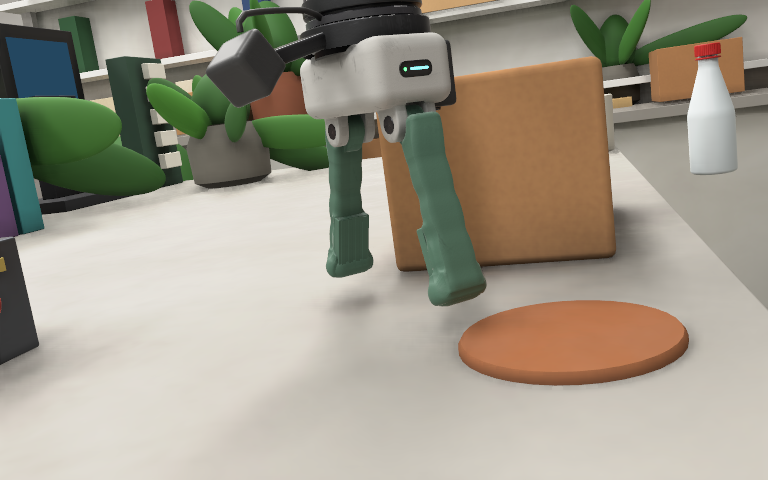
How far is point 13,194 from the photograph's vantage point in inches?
44.79

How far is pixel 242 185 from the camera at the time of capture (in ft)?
5.207

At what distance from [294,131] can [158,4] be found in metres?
2.281

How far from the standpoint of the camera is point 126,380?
0.349m

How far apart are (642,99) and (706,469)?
3183mm

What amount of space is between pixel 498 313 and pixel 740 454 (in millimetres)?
160

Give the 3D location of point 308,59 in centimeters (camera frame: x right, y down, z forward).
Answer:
(-4.2, -10.0, 39.0)

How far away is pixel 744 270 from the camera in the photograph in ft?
8.624

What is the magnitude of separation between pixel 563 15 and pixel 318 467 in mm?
3200

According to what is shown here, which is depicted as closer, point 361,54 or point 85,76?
point 361,54

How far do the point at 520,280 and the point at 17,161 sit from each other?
0.998 meters

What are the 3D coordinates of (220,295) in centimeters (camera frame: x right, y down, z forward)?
(-11.8, 4.0, 50.8)

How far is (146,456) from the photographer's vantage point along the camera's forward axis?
0.852 feet

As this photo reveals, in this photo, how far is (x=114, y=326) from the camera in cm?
46.0

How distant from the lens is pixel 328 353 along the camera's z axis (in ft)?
1.141

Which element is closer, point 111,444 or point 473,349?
point 111,444

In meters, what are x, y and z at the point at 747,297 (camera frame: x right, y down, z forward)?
(0.179, 0.028, 0.346)

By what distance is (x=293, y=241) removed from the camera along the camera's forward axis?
2.315ft

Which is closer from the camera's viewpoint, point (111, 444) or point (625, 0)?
point (111, 444)

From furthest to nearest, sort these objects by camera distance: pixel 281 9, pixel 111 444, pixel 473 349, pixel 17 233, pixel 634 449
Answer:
pixel 17 233 → pixel 281 9 → pixel 473 349 → pixel 111 444 → pixel 634 449

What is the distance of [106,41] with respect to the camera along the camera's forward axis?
3703 mm

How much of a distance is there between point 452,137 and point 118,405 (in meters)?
0.266

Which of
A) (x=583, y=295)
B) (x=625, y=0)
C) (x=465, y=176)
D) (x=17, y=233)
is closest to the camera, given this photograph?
(x=583, y=295)
